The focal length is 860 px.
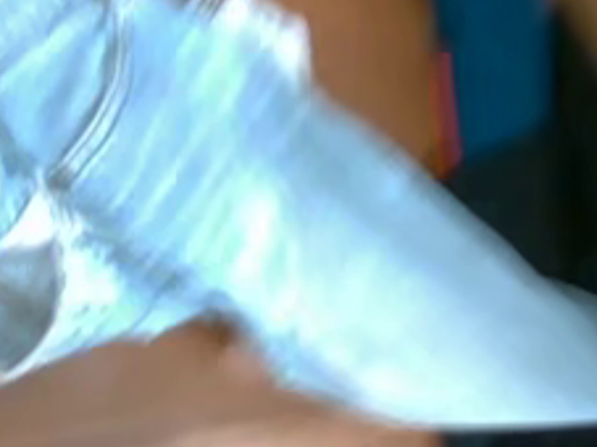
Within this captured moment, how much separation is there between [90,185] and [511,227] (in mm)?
477

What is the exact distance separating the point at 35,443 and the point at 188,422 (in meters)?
0.10

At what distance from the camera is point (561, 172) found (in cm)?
83.6

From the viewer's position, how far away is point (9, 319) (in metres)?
0.42

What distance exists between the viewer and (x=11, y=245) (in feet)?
1.42

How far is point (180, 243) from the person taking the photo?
1.470 feet

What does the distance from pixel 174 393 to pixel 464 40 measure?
432mm

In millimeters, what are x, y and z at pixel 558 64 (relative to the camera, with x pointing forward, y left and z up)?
(842, -263, 161)

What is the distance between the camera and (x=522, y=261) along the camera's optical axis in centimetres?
80.9

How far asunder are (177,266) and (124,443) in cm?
11.6

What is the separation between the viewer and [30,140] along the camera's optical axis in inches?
16.67

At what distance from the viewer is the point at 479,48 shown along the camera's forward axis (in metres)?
0.78

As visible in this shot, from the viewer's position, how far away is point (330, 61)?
67.0cm

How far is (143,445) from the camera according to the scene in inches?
20.01

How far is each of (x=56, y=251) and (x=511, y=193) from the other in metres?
0.49

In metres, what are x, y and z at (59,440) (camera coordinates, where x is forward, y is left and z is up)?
(0.468, 0.127, -0.116)

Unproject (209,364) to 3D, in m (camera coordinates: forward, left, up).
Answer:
(0.550, 0.056, -0.089)
